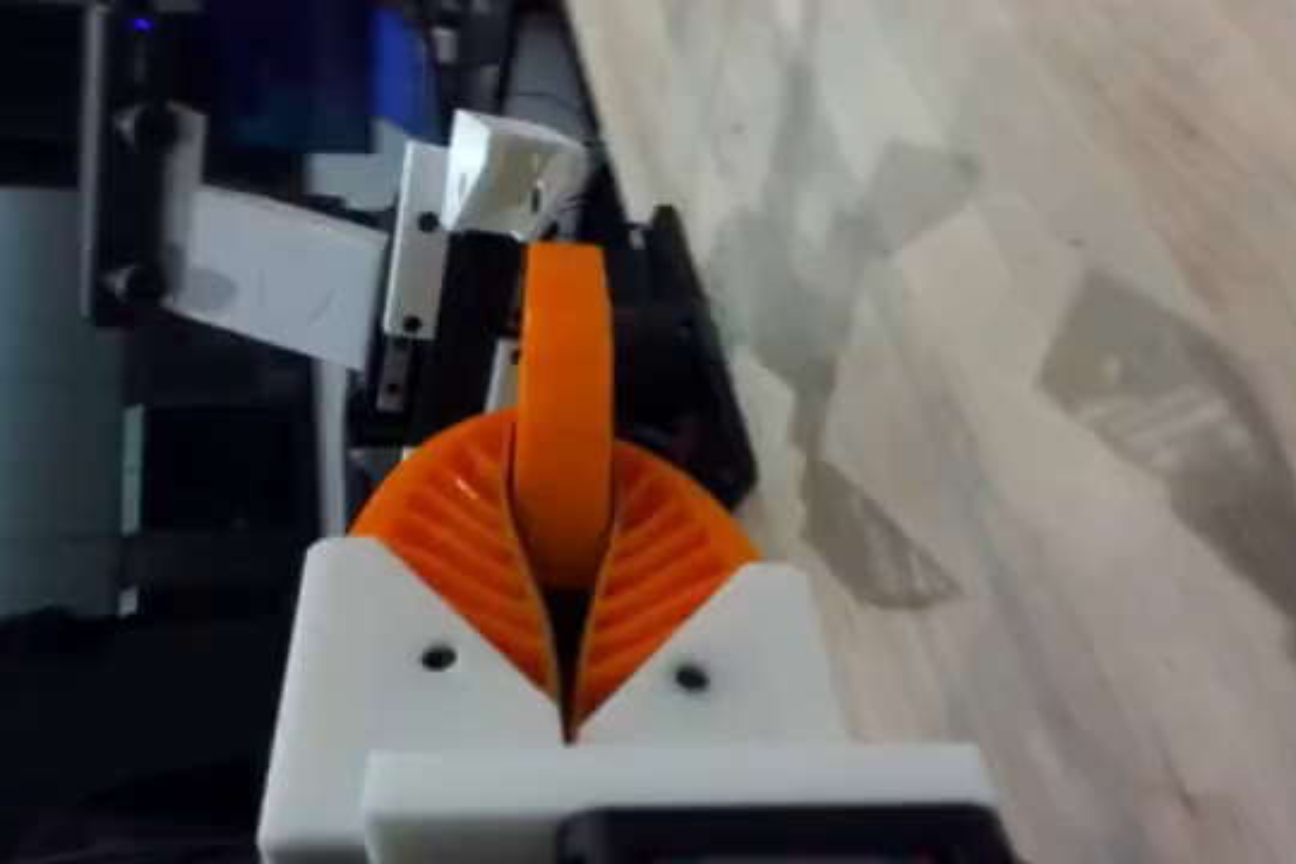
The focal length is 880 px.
Prompt: How long does the wedge measure from end to end?
1: 3.2cm
2: 4.9cm
3: 11.2cm
4: 7.4cm
Response: 4

Prompt: width of the wedge?
1: 2.0cm
2: 7.1cm
3: 4.6cm
4: 3.0cm
Response: 1

Prompt: How far from the camera would you say the wedge is?
1: 17.7cm
2: 79.1cm
3: 37.4cm
Response: 1

